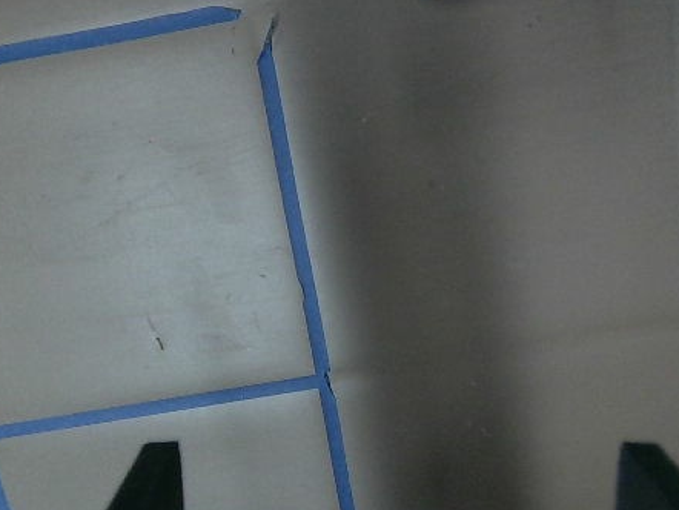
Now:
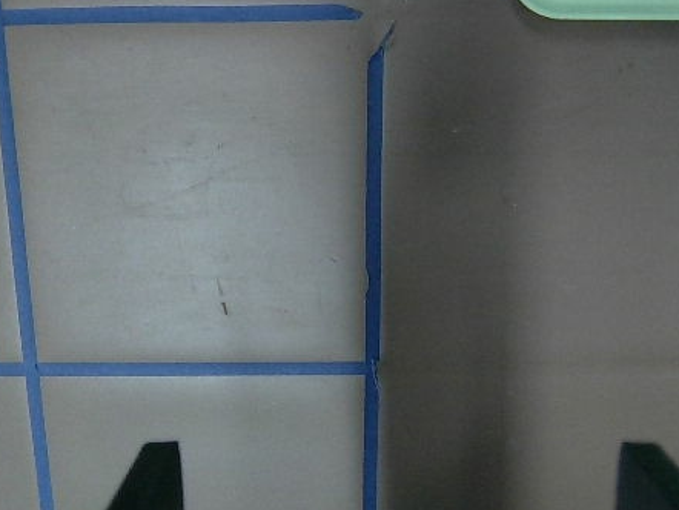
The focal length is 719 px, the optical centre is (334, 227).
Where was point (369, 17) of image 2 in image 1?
[248, 14]
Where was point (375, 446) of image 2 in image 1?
[344, 458]
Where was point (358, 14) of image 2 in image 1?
[236, 13]
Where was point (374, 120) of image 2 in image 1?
[275, 123]
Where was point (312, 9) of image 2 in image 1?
[187, 17]
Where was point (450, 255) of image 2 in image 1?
[384, 251]
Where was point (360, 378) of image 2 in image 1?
[314, 392]
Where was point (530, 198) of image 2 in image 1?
[457, 178]
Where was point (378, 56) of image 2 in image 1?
[266, 54]
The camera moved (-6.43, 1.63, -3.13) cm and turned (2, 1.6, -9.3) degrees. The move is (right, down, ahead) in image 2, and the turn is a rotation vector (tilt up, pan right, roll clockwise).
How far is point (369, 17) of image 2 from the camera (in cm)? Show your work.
In image 1: (248, 14)
Lens distortion: small
With the camera's turn undone = (248, 14) rotated by (-2, -1.6, 9.3) degrees = (262, 28)
Shift in x = 262 - 369 = -107 px
Pixels from centre = 262 - 334 = -72 px
Depth = (focal length * move right - pixels from centre * move ahead) / shift = (719 * (-6.43) - (-72) * (-3.13)) / (-107) = (-4623.17 - 225.36) / (-107) = -4848.53 / (-107) = 45.3 cm
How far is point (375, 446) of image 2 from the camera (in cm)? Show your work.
In image 1: (344, 458)
Lens distortion: small
With the camera's turn undone = (344, 458) rotated by (-2, -1.6, 9.3) degrees = (284, 483)
Shift in x = 284 - 375 = -91 px
Pixels from centre = 284 - 334 = -50 px
Depth = (focal length * move right - pixels from centre * move ahead) / shift = (719 * (-6.43) - (-50) * (-3.13)) / (-91) = (-4623.17 - 156.5) / (-91) = -4779.67 / (-91) = 52.5 cm
